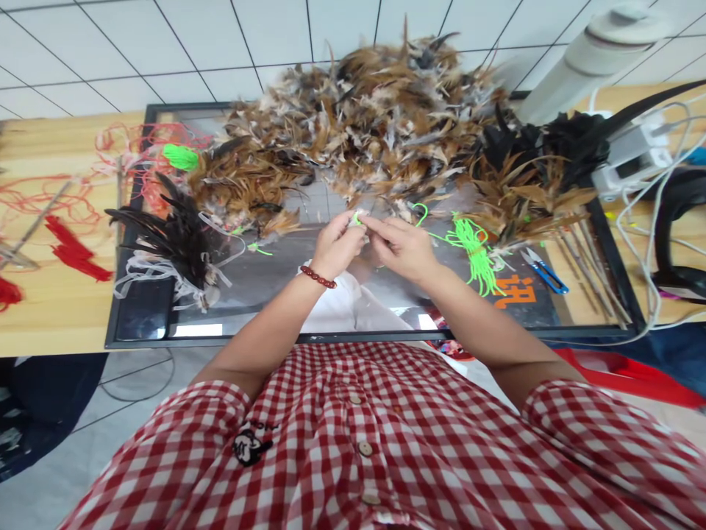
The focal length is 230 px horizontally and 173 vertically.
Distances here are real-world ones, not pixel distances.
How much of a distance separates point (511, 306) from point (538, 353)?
11.1 cm

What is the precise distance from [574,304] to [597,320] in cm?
4.1

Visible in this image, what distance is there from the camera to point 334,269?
28.8 cm

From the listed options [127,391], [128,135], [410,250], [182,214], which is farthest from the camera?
[127,391]

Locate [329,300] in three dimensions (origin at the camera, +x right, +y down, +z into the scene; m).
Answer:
(-0.052, 0.099, 0.485)

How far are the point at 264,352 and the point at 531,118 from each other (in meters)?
0.670

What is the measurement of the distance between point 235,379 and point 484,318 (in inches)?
12.49

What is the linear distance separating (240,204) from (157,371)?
1.362m

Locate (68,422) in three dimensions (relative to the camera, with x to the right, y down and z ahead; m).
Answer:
(-0.766, 0.563, 0.541)

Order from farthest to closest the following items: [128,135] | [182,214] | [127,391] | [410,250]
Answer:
1. [127,391]
2. [128,135]
3. [182,214]
4. [410,250]

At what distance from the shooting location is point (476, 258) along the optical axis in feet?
1.270

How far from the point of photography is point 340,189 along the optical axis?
1.323 feet

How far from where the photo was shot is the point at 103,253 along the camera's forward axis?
1.180 ft

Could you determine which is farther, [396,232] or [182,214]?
[182,214]

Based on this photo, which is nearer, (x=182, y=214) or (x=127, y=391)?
(x=182, y=214)

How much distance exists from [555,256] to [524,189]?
0.525ft

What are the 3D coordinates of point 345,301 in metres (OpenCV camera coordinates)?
(-0.020, 0.107, 0.520)

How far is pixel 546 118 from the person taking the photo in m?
0.454

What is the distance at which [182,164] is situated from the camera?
36.4 centimetres

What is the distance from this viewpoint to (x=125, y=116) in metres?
0.405

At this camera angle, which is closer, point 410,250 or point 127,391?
point 410,250

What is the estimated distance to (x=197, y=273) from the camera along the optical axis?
322 millimetres

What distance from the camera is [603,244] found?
1.373 ft
